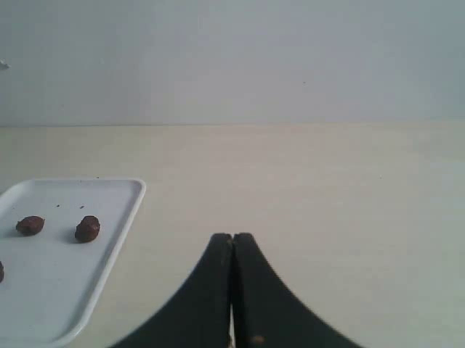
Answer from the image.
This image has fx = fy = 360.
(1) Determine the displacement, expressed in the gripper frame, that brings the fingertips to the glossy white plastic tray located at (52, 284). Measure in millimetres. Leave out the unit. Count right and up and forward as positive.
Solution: [-176, -171, 195]
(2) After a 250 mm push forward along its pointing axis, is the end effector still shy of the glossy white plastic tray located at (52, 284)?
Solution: no
